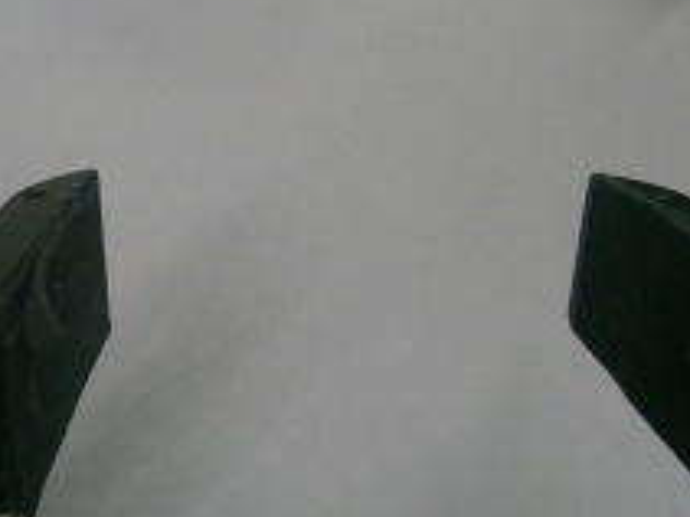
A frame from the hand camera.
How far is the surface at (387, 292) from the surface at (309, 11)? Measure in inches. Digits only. 4.0
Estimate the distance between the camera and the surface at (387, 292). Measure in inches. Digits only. 7.2
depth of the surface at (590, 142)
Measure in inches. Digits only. 10.1
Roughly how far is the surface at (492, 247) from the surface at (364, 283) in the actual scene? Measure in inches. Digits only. 1.8
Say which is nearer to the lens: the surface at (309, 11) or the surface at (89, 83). surface at (89, 83)
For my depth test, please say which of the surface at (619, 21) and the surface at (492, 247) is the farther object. surface at (619, 21)
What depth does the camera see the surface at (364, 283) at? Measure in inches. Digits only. 7.2
